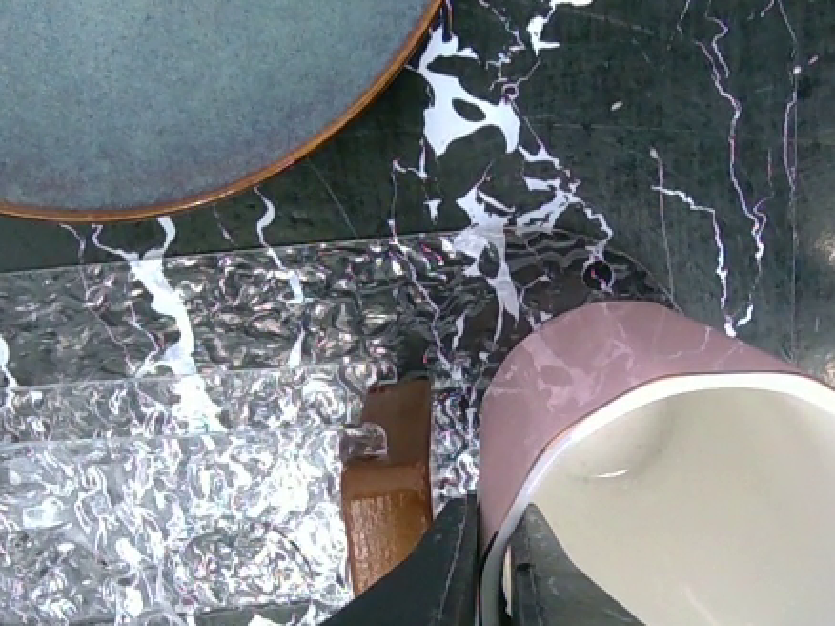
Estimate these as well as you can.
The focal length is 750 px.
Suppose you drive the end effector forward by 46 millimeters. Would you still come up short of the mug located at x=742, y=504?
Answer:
no
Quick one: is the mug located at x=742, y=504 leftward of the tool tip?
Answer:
no
